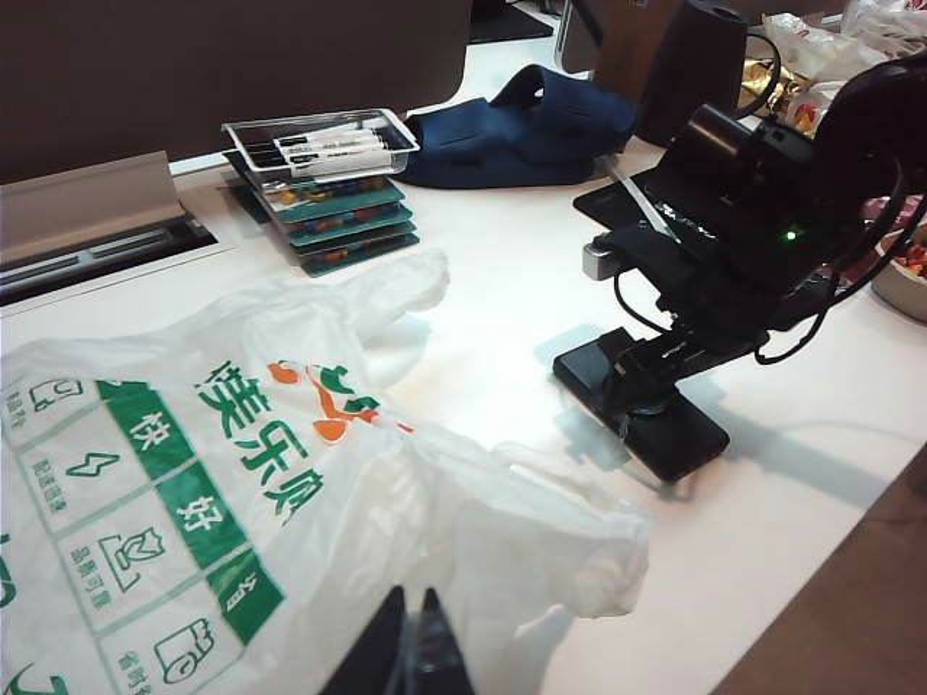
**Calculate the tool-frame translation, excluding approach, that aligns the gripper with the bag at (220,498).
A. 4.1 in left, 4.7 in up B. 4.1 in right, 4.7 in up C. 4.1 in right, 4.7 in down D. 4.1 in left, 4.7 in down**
D

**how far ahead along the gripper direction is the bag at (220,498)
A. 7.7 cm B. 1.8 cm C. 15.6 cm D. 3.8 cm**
C

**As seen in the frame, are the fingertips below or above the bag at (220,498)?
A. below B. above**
A

